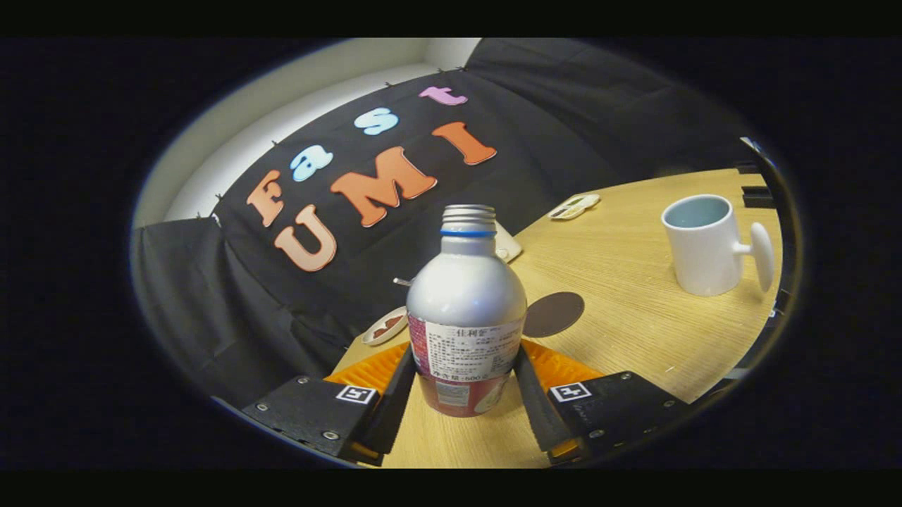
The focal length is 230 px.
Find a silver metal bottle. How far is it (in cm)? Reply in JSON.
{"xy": [464, 310], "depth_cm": 9.7}
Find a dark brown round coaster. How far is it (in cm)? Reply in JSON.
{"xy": [554, 314], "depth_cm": 26.9}
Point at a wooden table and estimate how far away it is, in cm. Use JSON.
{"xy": [635, 332], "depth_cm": 15.1}
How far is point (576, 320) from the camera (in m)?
0.23
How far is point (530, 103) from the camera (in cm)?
74.3
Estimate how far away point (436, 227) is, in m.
0.91
